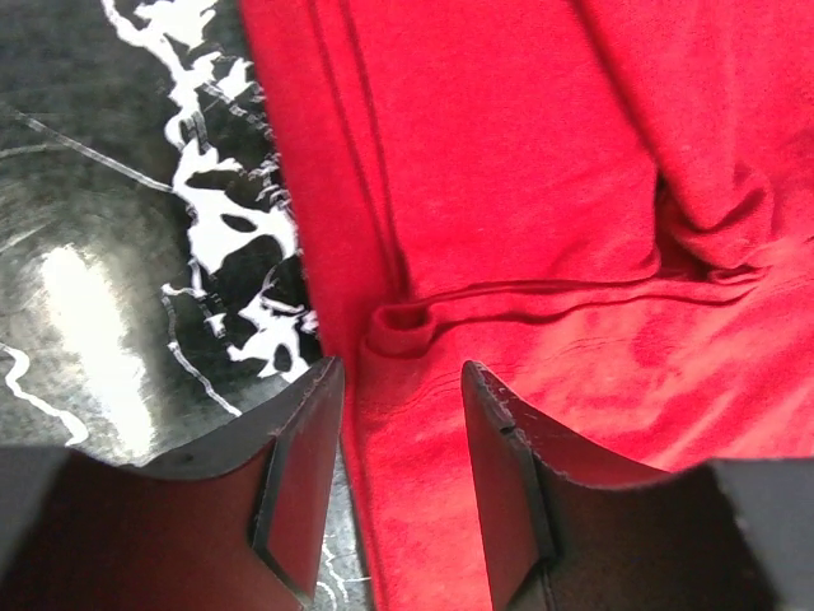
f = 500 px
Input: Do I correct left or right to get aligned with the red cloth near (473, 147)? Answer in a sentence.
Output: I'm going with right.
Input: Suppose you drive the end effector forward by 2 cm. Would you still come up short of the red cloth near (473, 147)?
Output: yes
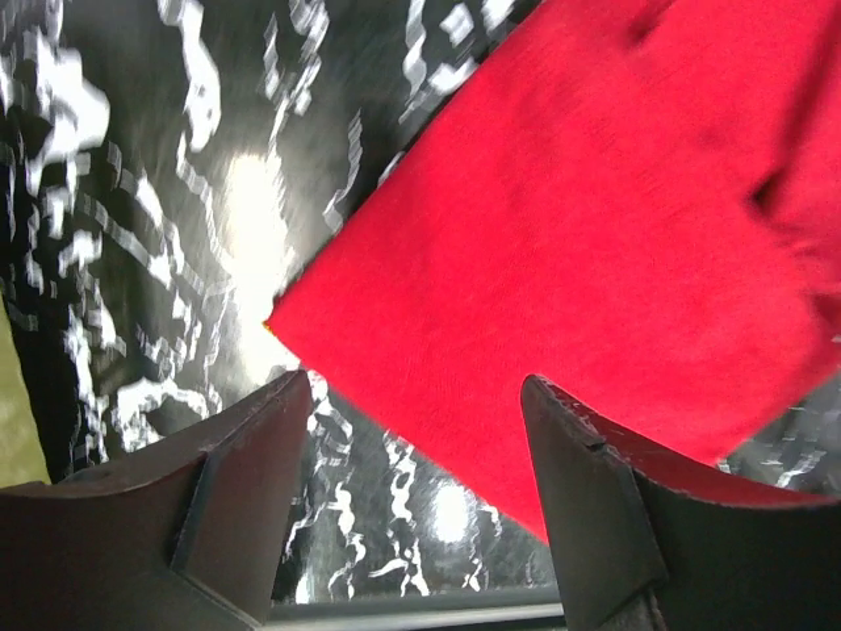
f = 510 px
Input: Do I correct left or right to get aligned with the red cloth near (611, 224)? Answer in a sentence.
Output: I'm going with right.
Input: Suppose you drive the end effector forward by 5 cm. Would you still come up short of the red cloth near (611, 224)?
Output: yes
